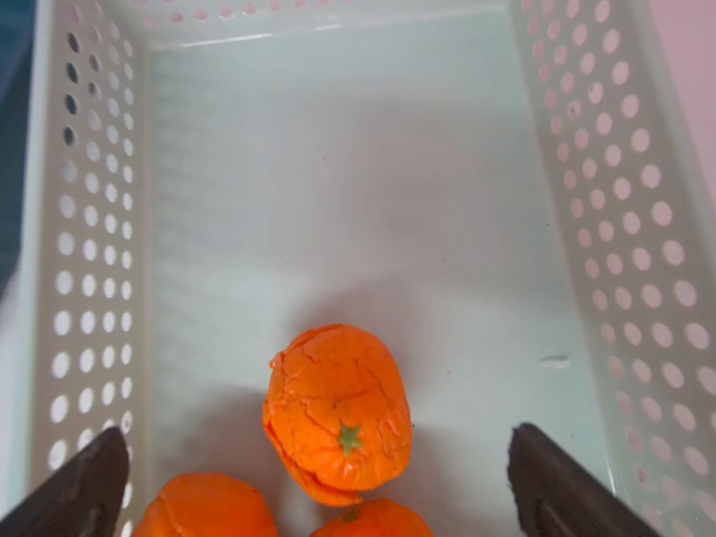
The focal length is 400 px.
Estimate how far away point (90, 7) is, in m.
0.205
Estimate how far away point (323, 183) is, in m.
0.233
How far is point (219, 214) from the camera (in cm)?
23.0
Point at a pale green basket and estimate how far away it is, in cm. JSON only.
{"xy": [379, 139], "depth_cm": 23.8}
